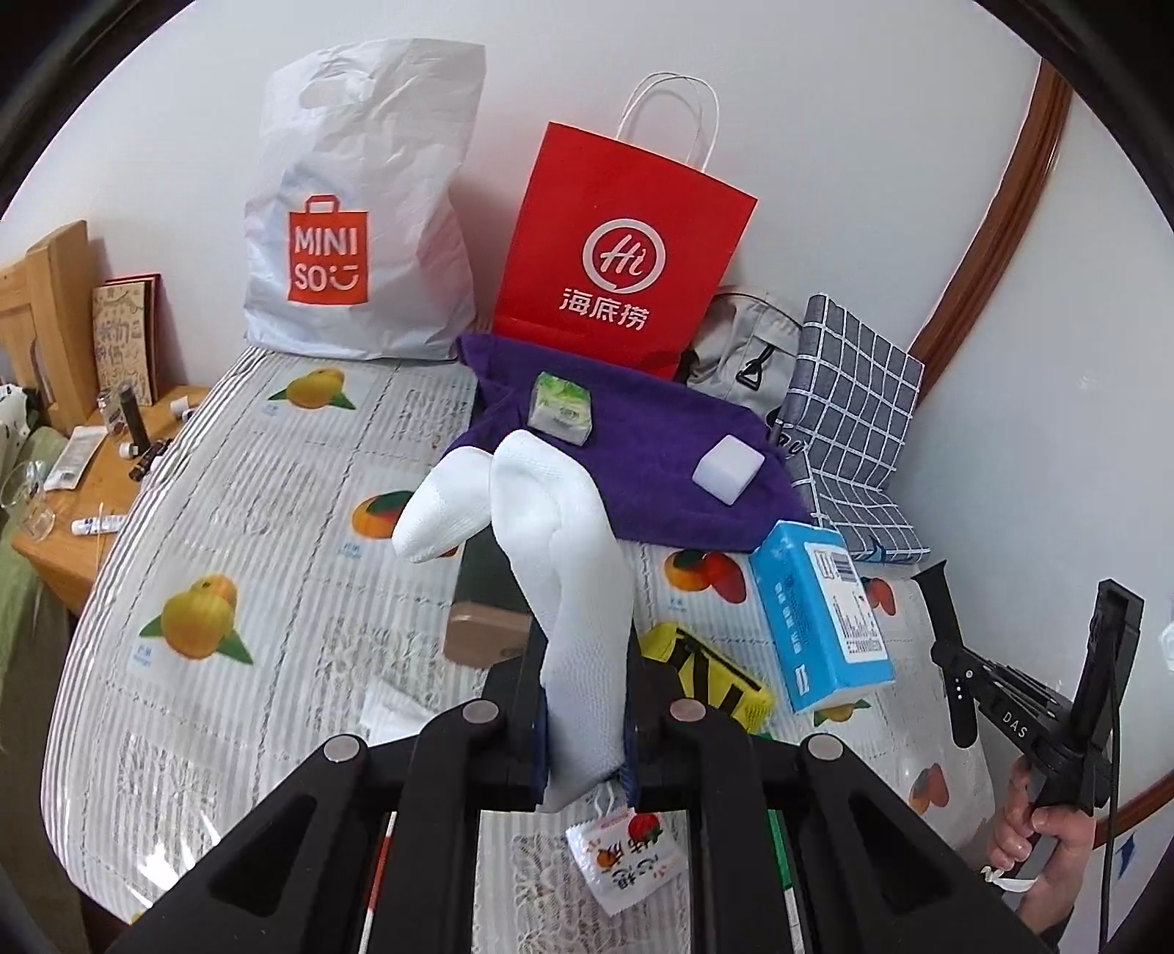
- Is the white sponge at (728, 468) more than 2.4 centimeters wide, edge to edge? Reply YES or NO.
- YES
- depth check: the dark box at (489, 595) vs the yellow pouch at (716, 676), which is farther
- The yellow pouch is the more distant one.
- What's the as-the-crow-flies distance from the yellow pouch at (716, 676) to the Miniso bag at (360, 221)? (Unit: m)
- 0.434 meters
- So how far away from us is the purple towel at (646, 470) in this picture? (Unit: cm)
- Its depth is about 42.9 centimeters.
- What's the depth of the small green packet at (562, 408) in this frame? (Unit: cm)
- The depth is 39.5 centimeters.
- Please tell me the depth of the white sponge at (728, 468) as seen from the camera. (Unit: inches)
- Roughly 16.8 inches from the viewpoint.
